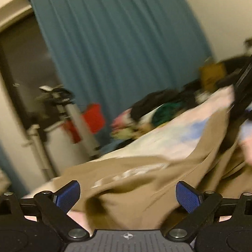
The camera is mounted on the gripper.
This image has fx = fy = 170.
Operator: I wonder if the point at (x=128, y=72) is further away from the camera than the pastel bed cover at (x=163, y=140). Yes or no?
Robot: Yes
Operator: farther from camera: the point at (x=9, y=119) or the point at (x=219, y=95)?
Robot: The point at (x=9, y=119)
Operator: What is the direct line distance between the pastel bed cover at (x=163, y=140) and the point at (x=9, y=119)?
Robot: 167 centimeters
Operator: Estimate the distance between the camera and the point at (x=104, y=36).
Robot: 159 centimeters
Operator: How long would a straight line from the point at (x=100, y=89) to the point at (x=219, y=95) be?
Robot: 117 centimeters
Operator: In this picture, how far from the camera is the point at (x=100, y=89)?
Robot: 164 centimeters
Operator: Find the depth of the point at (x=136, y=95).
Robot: 172 centimeters
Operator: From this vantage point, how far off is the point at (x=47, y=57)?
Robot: 169 centimeters
